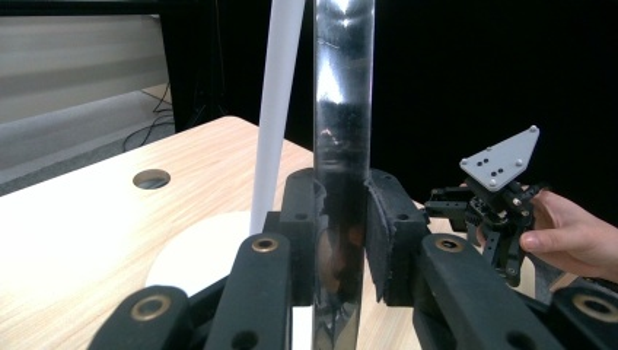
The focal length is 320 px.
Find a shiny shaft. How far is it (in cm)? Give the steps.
Location: (344, 16)
Edges: (315, 173), (367, 174)
Apparent size = sqrt((367 - 315)**2 + (174 - 173)**2) = 52 px
Physical size ~ 1.5 cm
Distance = focal length * physical size / apparent size = 320 * 1.5 / 52 = 9.2 cm
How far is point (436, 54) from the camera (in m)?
0.896
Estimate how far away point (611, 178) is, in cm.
85.9
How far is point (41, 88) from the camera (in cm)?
119.3
